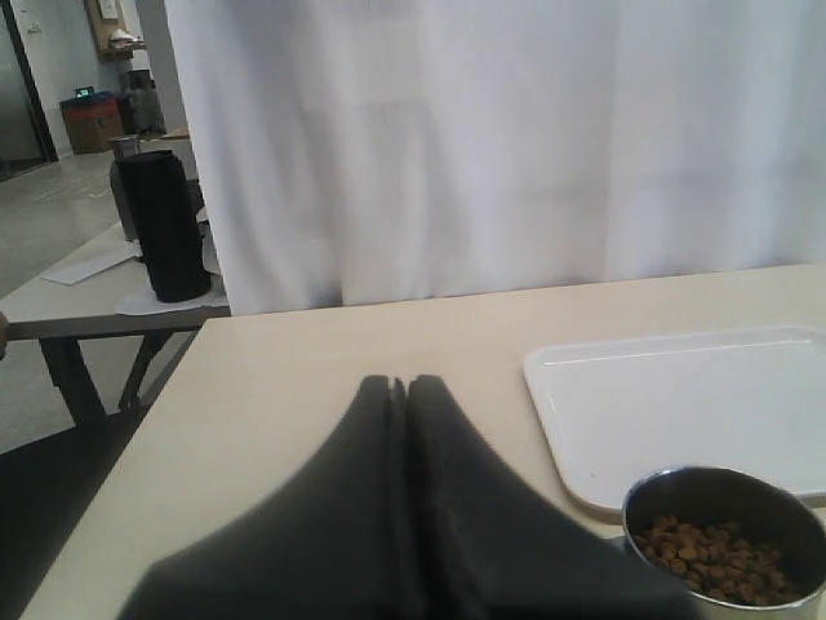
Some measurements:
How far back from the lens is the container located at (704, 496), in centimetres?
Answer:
Approximately 35.5 cm.
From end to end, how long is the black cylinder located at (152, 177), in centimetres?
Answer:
About 20.0 cm, I think.
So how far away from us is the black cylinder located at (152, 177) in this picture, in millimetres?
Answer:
815 mm.
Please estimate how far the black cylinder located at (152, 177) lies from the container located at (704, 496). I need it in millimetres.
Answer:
Best guess: 718 mm.
